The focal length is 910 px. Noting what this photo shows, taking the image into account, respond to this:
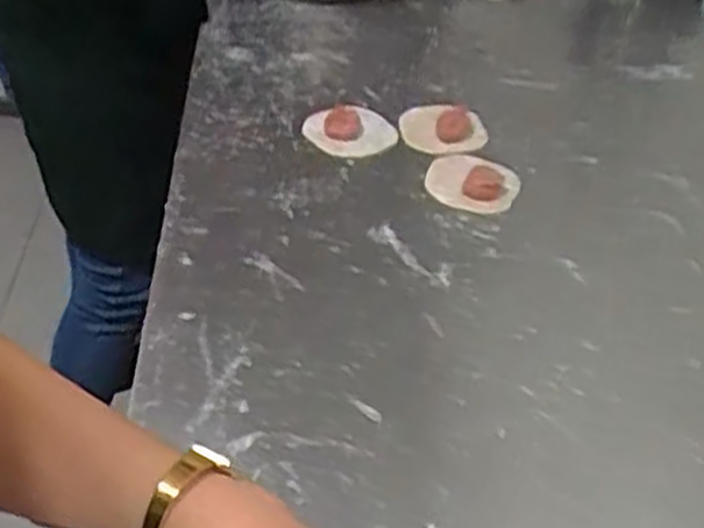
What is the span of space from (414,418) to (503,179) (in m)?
0.274

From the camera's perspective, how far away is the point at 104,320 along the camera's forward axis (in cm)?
125.7

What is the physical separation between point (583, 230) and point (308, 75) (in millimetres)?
371

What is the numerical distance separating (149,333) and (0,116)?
66.00 inches

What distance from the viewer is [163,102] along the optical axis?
1098 millimetres

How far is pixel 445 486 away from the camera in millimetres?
585

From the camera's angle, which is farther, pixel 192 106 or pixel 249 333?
pixel 192 106

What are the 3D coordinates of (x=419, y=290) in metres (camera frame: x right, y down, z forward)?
(0.053, 0.021, 0.726)

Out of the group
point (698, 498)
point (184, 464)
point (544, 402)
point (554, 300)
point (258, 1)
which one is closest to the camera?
point (184, 464)

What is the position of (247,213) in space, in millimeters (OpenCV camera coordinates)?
(-92, -45, 802)

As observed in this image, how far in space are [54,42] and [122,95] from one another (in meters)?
0.129

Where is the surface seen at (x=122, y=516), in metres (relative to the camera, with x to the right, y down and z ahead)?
(-0.099, 0.109, 0.389)

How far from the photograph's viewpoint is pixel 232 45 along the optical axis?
3.457ft

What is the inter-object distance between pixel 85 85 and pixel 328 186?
0.468 meters

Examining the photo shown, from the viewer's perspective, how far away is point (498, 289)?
2.375 ft

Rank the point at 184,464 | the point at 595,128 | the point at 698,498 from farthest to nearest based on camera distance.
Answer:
the point at 595,128 → the point at 698,498 → the point at 184,464

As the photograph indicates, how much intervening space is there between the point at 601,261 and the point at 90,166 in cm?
68.8

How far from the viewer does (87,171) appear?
116.7 centimetres

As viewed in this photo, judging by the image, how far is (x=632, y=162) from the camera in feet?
2.818

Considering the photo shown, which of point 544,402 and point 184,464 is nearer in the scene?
point 184,464

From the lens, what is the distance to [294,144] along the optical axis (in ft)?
2.931

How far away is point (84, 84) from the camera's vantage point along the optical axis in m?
1.157
